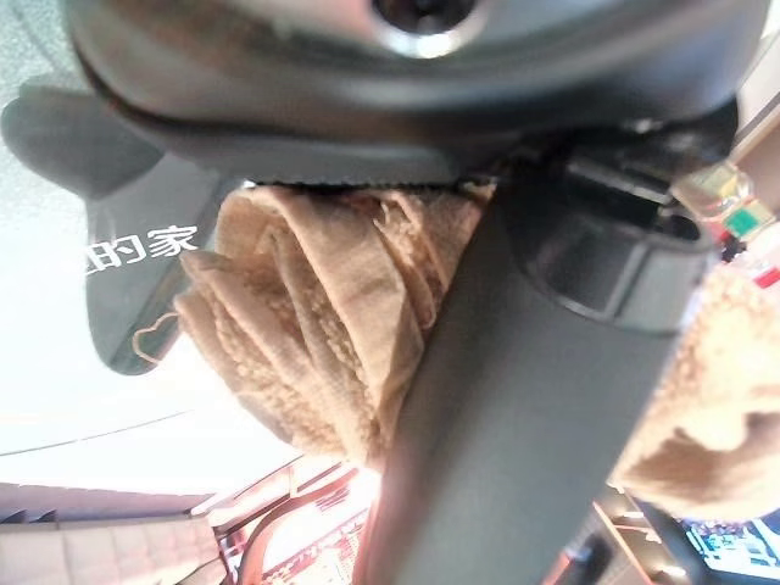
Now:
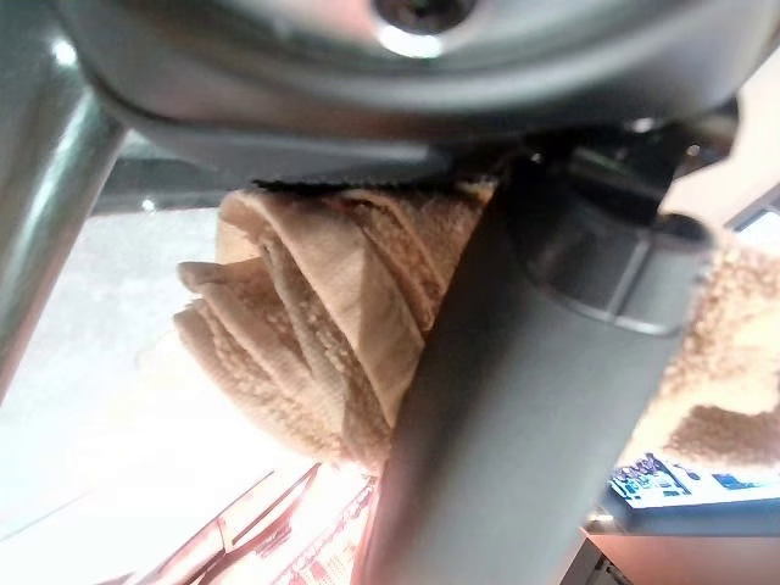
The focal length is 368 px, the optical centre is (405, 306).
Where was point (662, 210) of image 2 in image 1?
on the gripper
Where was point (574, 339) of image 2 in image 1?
moved
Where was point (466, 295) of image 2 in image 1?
on the gripper
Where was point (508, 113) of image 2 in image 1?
on the gripper
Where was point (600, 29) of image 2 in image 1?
on the gripper
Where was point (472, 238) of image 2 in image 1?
on the gripper
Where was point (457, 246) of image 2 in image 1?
moved
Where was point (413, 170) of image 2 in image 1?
on the gripper
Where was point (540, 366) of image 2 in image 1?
moved
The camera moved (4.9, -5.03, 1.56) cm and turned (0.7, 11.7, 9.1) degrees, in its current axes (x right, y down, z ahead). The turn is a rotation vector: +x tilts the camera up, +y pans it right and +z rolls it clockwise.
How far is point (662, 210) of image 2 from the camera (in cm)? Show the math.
In image 1: it moves with the camera, so can't triangulate
Estimated depth ≈ 5.3 cm
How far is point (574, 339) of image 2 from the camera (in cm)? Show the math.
In image 1: it moved, so can't triangulate
Estimated depth ≈ 5.5 cm
